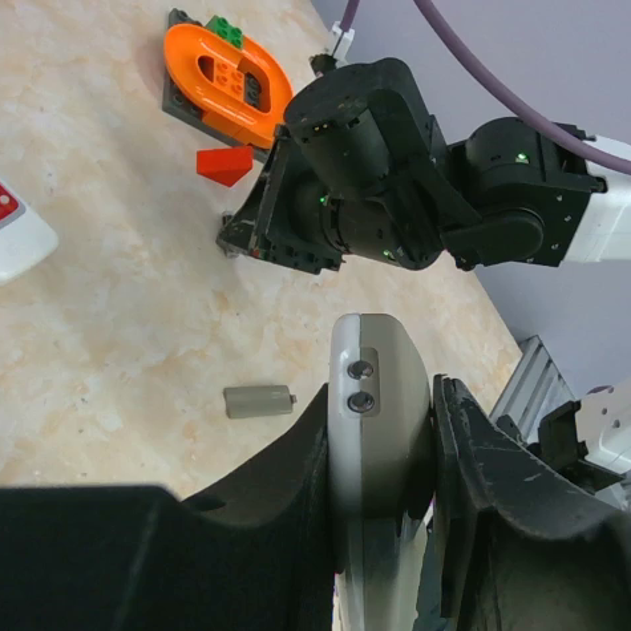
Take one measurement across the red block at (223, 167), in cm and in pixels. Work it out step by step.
Real size ≈ 4.7 cm
Endpoints: (197, 170), (251, 165)
Size in pixels = √((251 − 197)² + (170 − 165)²) = 54 px
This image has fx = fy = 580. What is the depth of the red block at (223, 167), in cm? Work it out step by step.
Distance = focal length × real size / size in pixels = 580 × 4.7 / 54 = 50.5 cm
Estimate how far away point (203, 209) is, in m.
0.487
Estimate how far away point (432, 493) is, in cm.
11.9
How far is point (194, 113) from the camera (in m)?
0.509
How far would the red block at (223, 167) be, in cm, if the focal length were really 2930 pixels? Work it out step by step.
Distance = focal length × real size / size in pixels = 2930 × 4.7 / 54 = 255.0 cm
